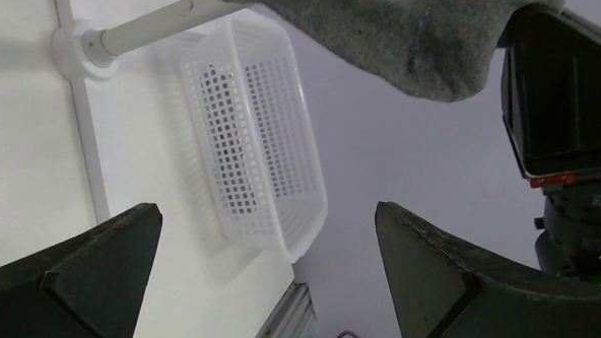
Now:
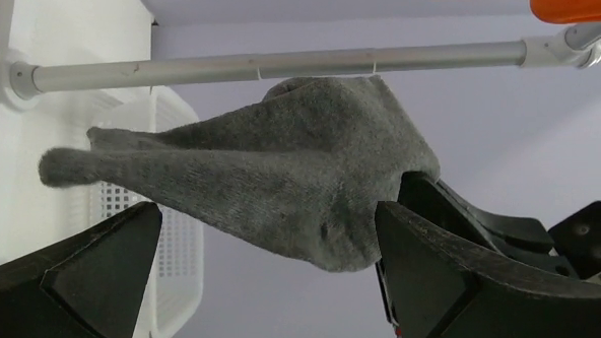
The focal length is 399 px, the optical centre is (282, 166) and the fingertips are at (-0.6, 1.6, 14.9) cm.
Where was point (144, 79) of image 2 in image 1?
[205, 14]
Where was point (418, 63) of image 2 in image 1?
out of view
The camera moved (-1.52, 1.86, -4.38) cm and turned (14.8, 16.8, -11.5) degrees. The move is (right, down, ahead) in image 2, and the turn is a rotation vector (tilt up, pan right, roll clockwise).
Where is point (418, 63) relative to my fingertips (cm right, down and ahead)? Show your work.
In image 1: out of view, so can't triangulate
Estimated depth ≈ 33.9 cm
Right of the camera ≈ 11.7 cm
Down from the camera ≈ -8.8 cm
From the fingertips = (right, down, depth) - fingertips = (11.7, -8.8, 33.9) - (-0.6, 1.6, 14.9) = (12.3, -10.4, 19.0) cm
Would closing now pinch that exact spot? no
